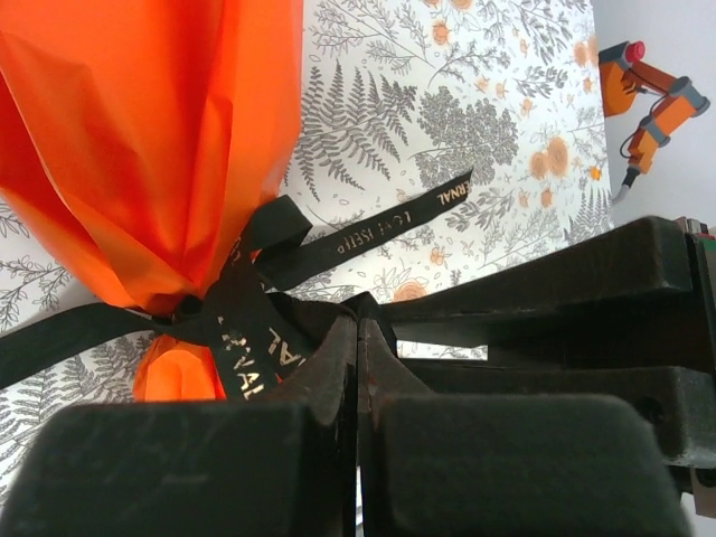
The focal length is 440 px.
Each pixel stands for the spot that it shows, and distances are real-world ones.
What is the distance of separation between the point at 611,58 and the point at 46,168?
710 millimetres

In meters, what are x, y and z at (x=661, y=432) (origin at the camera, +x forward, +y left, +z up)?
(0.101, -0.072, -0.038)

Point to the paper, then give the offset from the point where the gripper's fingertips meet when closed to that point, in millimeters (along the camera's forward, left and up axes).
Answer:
(145,134), offset (51, 97, 81)

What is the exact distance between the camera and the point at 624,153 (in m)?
0.629

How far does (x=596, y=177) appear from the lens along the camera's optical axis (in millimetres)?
567

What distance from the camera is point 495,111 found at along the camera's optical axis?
0.447 metres

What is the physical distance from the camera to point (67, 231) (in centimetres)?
19.1

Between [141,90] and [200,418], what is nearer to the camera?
[200,418]

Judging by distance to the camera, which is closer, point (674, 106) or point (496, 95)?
point (496, 95)

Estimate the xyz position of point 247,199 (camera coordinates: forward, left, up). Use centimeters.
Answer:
(22.7, 5.5, 3.6)

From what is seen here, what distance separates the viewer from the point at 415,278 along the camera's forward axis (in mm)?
390

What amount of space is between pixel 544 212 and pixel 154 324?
43.2 centimetres

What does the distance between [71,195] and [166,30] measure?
91 millimetres

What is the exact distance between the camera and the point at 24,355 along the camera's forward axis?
22.9cm

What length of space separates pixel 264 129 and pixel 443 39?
0.262 metres

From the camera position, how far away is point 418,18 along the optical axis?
1.267 ft

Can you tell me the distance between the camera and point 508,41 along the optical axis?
45.8 cm

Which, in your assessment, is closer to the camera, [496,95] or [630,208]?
[496,95]
